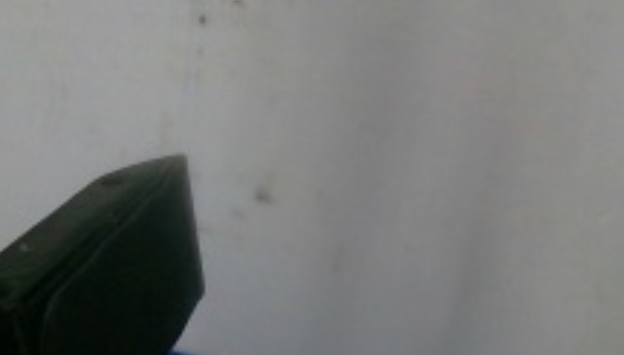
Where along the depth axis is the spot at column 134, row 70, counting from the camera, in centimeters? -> 27.8cm
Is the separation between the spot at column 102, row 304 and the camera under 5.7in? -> yes
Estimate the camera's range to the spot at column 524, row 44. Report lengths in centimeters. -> 22.4cm
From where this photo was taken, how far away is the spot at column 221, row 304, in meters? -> 0.285m
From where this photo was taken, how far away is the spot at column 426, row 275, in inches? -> 9.9in
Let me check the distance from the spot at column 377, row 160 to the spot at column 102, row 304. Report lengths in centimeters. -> 18.2cm
